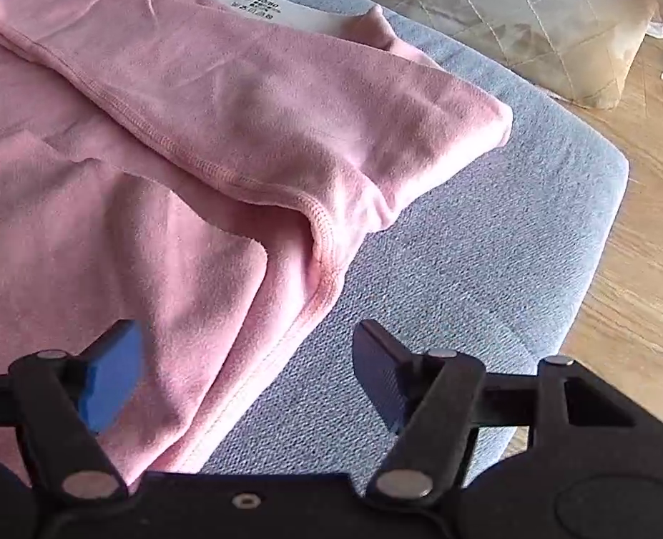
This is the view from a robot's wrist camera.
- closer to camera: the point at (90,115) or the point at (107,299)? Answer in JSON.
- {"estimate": "point at (107,299)"}
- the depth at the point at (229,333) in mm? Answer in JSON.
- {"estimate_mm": 179}
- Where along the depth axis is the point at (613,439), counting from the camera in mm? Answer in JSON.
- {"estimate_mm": 66}
